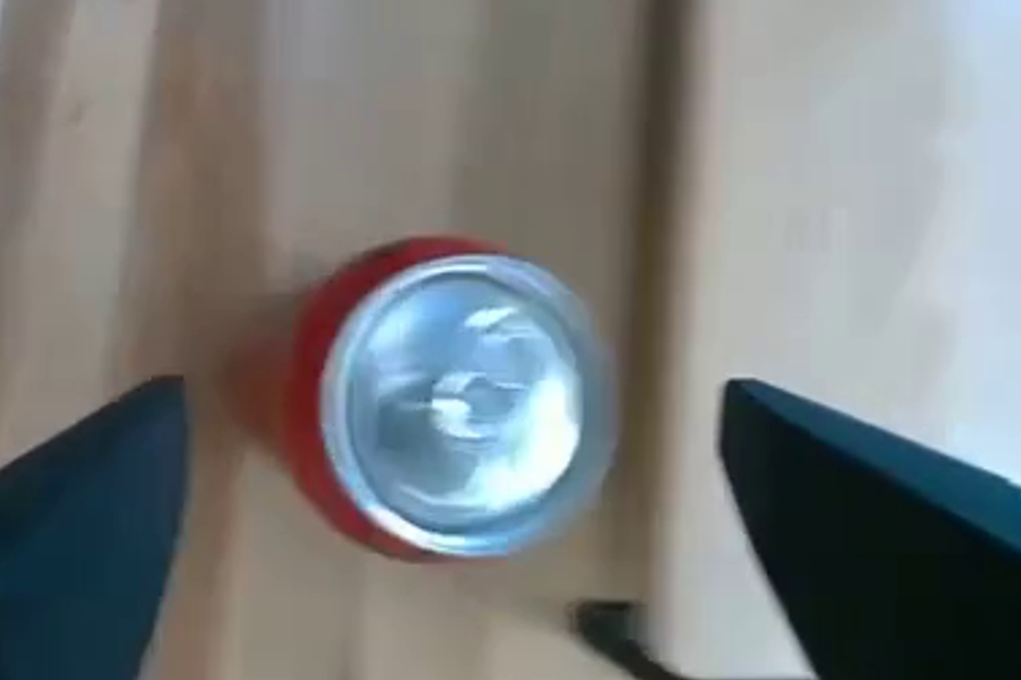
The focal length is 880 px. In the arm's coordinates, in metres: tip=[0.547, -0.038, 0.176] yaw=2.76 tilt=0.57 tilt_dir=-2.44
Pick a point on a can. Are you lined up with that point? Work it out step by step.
Can: at (428, 408)
Spot straight below the gripper: (374, 405)
Gap right in the image ≈ 0.010 m
Gap up in the image ≈ 0.000 m
Image right, in the arm's axes = (cos(yaw), sin(yaw)) = (cos(2.76), sin(2.76)) = (-0.928, 0.372)
Image up, in the arm's axes = (-sin(yaw), cos(yaw)) = (-0.372, -0.928)
Move = gap right × image right + gap up × image up = 0.010 × (-0.928, 0.372) + 0.000 × (-0.372, -0.928) = (-0.009, 0.004) m
Goal = tip + move = (0.547, -0.038) + (-0.009, 0.004) = (0.538, -0.034) m
Length of the move = √((-0.009)² + 0.004²) = 0.010 m
Lined up (within 0.02 m)? 0.010 < 0.02, so yes
